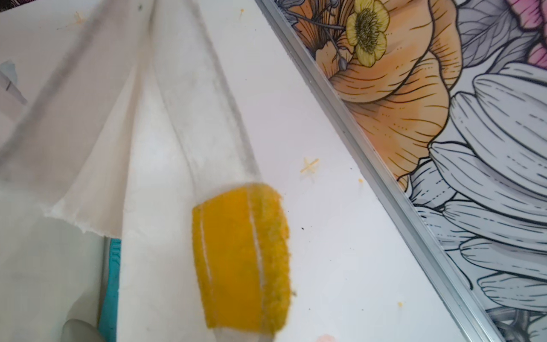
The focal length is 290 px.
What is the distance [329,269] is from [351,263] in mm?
24

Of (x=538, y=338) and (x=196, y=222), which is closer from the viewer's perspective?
(x=196, y=222)

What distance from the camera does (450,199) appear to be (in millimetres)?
332

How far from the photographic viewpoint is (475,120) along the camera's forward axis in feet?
0.933

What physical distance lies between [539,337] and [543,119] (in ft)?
0.661

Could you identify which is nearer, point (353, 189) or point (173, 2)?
point (173, 2)

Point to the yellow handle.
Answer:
(241, 257)

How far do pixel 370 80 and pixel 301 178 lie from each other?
0.457ft

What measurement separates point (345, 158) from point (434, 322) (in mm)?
169

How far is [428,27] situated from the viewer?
0.291 metres

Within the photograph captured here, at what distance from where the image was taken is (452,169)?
319 mm

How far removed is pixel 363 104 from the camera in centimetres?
38.8

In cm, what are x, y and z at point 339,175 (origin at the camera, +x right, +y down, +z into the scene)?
(6.6, 0.7, 32.2)

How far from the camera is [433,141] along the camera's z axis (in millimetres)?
325

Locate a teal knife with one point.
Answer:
[112, 279]

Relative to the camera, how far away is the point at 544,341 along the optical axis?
0.992 feet

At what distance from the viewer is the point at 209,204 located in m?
0.098

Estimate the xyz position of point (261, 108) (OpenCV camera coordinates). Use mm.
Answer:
(-17, -65, 341)

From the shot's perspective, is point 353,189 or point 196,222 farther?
point 353,189
